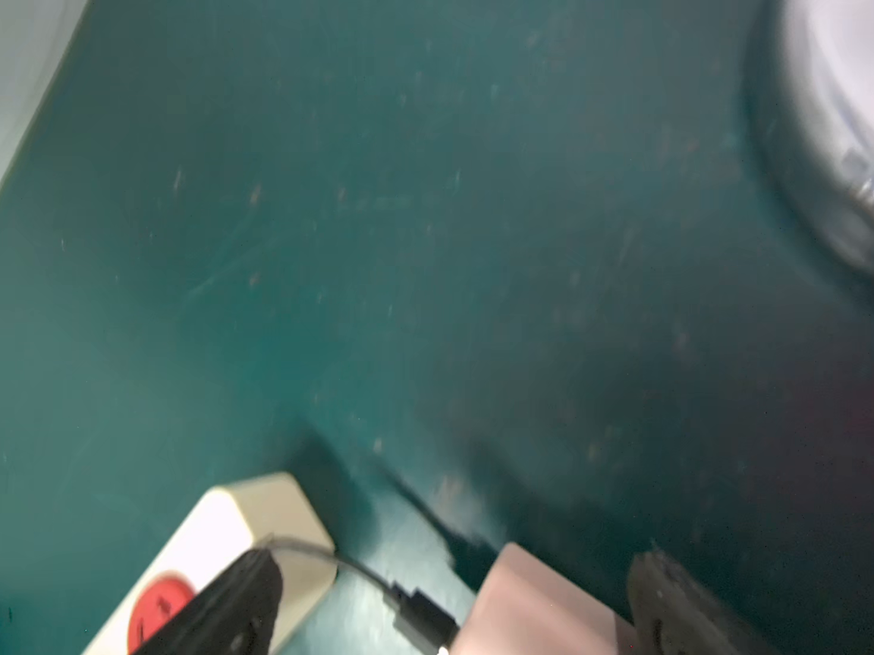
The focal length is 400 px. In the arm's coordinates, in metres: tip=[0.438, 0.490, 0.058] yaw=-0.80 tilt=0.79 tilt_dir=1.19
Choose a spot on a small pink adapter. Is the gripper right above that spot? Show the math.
Small pink adapter: at (530, 630)
Where the gripper would land: (494, 542)
Gap right in the picture ≈ 0.019 m
Gap up in the picture ≈ -0.009 m
Picture right, in the arm's axes = (cos(yaw), sin(yaw)) = (cos(-0.80), sin(-0.80)) = (0.697, -0.717)
Picture up, in the arm's axes = (-sin(yaw), cos(yaw)) = (0.717, 0.697)
Move = gap right × picture right + gap up × picture up = 0.019 × (0.697, -0.717) + (-0.009) × (0.717, 0.697) = (0.007, -0.020) m
New position = tip + move = (0.438, 0.490) + (0.007, -0.020) = (0.445, 0.470) m
Distance to move = √(0.007² + (-0.020)²) = 0.021 m
Lined up (within 0.02 m)? 0.021 ≥ 0.02, so no
